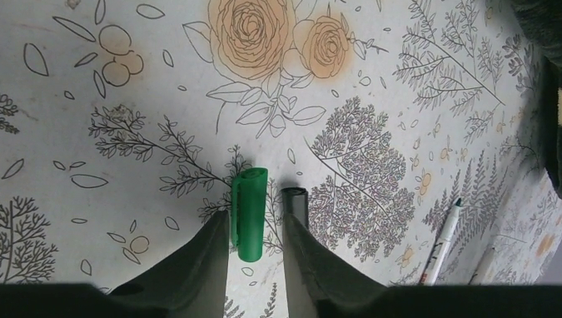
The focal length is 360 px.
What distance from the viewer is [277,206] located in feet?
0.560

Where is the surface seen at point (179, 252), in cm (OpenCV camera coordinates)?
(-2.8, 2.6, 9.6)

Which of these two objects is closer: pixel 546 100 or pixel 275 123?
pixel 275 123

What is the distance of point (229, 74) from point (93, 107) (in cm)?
5.0

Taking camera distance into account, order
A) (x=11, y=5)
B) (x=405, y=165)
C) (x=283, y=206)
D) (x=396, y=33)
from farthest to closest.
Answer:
(x=405, y=165)
(x=396, y=33)
(x=283, y=206)
(x=11, y=5)

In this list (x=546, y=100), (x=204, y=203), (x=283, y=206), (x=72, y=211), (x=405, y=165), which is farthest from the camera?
(x=546, y=100)

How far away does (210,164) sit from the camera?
0.140 meters

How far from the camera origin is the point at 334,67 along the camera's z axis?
0.555ft

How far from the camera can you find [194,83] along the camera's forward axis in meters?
0.128

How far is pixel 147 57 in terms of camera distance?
0.115 metres

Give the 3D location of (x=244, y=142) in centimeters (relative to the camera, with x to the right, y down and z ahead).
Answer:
(-1.5, -0.7, 14.8)

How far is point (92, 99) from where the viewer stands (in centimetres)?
10.7

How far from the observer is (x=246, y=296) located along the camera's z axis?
0.174m

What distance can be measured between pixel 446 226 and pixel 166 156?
0.811ft

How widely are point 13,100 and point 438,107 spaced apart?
228mm

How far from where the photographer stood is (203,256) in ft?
0.306

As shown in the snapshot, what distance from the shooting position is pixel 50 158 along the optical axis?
0.104 meters

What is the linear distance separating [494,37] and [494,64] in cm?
2.2

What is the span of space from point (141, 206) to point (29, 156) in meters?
0.039

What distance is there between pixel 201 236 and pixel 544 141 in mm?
432

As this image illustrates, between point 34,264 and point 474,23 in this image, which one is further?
point 474,23

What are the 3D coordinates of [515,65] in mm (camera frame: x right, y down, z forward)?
(188, -75, 298)
